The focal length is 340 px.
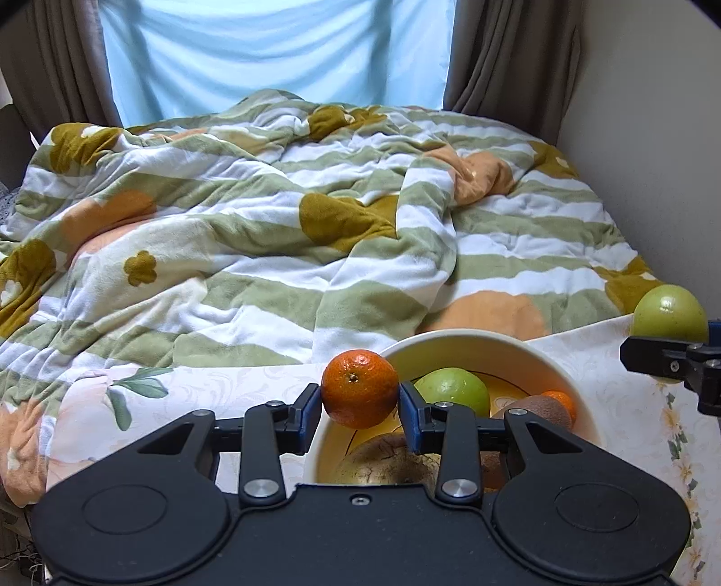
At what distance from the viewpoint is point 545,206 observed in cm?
65.2

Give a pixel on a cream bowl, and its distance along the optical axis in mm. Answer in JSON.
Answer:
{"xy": [455, 339], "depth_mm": 215}

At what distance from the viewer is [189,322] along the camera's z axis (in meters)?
0.46

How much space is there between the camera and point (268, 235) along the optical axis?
1.748ft

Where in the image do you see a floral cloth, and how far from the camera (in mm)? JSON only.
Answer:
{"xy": [189, 388], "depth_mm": 224}

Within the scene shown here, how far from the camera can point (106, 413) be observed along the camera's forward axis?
20.0cm

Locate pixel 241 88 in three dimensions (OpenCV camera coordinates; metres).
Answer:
(-0.440, -0.838, 0.978)

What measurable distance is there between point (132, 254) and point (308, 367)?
0.44 metres

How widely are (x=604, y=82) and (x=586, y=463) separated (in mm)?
1187

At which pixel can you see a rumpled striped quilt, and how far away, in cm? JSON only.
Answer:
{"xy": [271, 226], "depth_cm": 53.1}

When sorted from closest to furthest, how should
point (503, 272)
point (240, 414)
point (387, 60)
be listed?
1. point (240, 414)
2. point (503, 272)
3. point (387, 60)

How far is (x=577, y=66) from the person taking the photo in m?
0.72

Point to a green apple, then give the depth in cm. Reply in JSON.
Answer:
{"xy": [453, 391], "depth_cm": 17.3}

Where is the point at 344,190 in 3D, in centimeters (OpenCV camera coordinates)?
(-3.3, -25.5, 65.6)

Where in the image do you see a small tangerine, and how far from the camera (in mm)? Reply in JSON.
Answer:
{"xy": [359, 389], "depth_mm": 132}

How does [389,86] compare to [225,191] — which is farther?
[389,86]

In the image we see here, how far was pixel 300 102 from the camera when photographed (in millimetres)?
856

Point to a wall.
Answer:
(654,158)

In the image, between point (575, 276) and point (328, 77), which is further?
point (328, 77)

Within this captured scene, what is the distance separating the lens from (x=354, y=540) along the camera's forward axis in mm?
49

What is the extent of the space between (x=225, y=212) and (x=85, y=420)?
0.44 metres

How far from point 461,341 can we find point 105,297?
0.55 m

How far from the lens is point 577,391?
191 mm
